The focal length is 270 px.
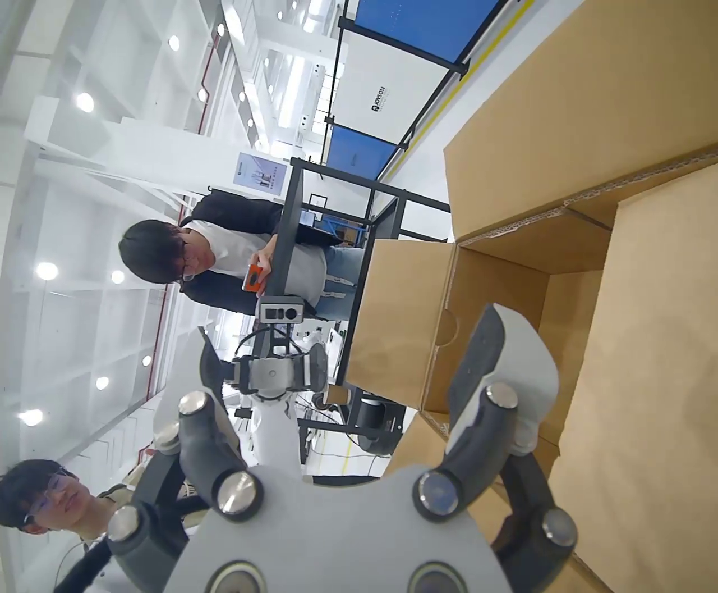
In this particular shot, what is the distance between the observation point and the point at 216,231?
0.946 metres

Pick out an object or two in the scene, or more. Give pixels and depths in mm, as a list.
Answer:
- box wall (505, 281): 365 mm

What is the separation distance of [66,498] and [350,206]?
13.094 ft

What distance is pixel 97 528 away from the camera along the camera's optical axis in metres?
0.738

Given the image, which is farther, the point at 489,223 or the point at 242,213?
the point at 242,213

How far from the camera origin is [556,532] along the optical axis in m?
0.060

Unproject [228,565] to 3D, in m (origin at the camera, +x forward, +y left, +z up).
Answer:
(0.048, 0.022, -0.047)

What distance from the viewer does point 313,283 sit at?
3.761 ft

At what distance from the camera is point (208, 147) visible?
343.2 cm

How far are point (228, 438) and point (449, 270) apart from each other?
1.090ft

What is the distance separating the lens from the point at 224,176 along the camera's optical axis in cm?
352.3

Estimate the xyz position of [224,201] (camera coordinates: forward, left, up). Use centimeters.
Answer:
(97.8, 46.4, 36.8)

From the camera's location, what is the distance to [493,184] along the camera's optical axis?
257mm

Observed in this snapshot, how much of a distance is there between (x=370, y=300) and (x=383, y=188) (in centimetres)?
55.4

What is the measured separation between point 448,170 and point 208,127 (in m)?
5.357

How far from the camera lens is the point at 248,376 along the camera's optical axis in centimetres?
34.0

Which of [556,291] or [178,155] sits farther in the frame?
[178,155]
